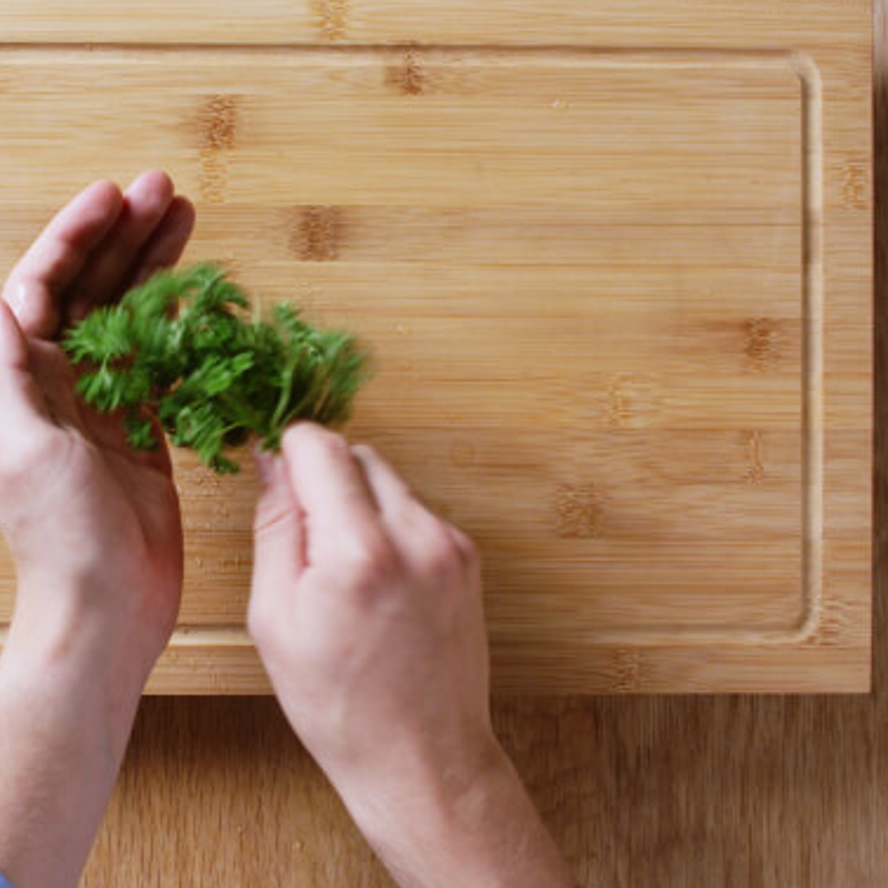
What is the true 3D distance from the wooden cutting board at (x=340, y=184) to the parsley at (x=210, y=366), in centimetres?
~10.9 cm
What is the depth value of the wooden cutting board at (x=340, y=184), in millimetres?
~587 mm
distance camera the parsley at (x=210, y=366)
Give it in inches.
~20.7 in
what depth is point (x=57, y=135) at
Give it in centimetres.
~58.5 cm
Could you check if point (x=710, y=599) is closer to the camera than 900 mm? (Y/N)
Y
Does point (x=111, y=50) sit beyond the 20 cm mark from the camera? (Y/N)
Y
